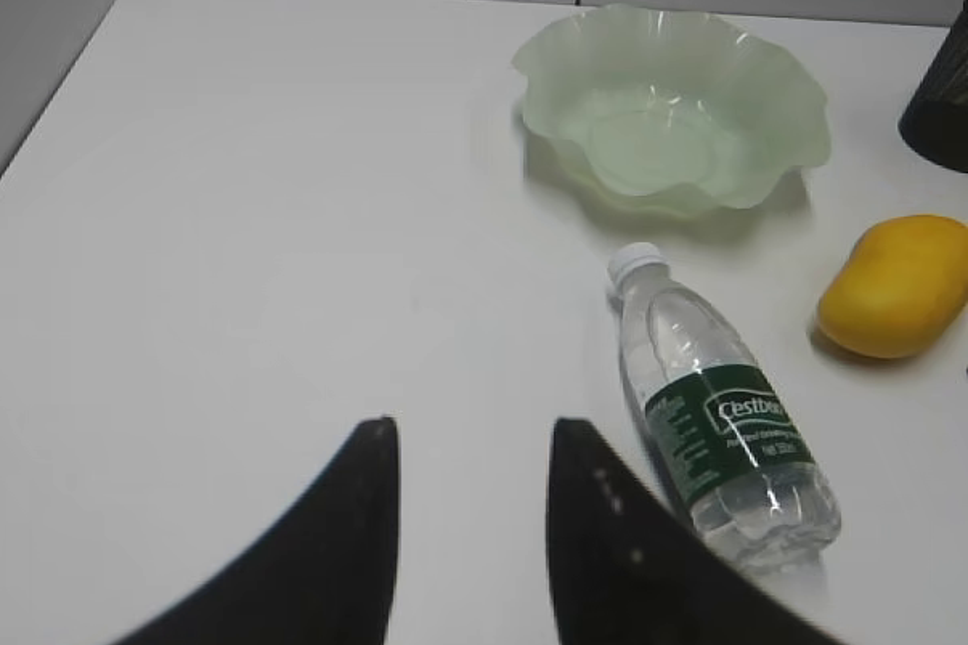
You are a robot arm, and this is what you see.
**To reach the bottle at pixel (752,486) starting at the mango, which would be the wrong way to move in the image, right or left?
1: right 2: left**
1: right

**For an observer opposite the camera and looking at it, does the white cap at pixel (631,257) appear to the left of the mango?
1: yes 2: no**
2: no

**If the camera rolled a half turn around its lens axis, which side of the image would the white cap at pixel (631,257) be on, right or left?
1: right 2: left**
2: left

